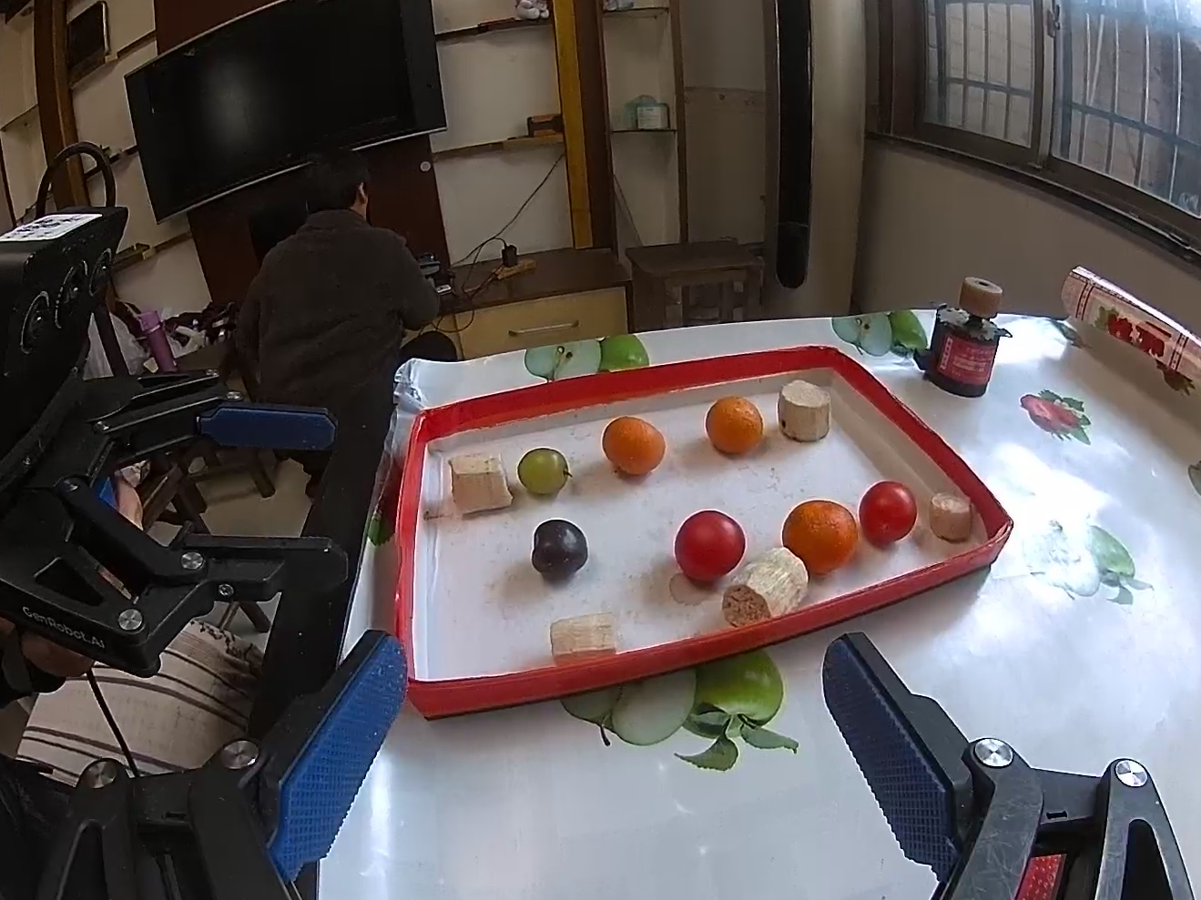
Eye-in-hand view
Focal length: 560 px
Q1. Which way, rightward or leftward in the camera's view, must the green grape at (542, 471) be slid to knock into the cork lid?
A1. rightward

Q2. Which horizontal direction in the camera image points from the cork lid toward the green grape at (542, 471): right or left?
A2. left

